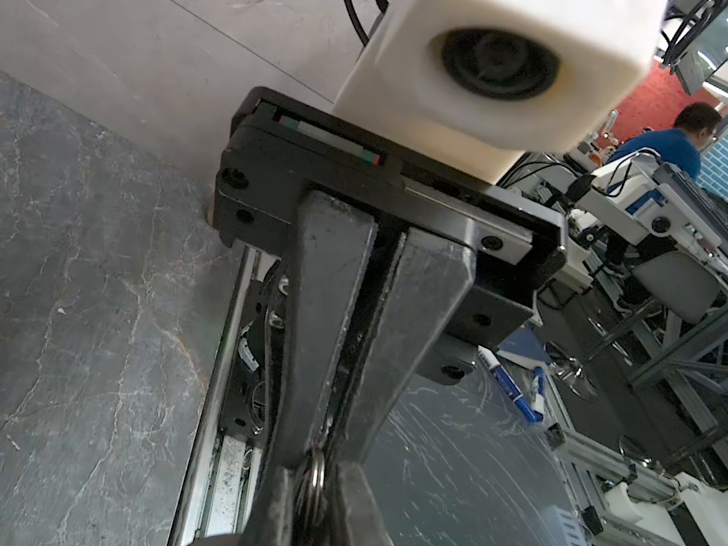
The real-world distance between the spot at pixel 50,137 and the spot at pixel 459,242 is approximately 615 millimetres.
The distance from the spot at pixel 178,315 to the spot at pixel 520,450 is 489 millimetres.
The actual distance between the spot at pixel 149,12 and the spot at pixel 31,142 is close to 228 millimetres.
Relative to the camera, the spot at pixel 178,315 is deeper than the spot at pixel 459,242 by 375 millimetres.
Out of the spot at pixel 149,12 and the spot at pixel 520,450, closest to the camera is the spot at pixel 149,12.
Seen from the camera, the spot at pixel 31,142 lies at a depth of 523 millimetres.
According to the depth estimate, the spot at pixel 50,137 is 550 millimetres from the camera.
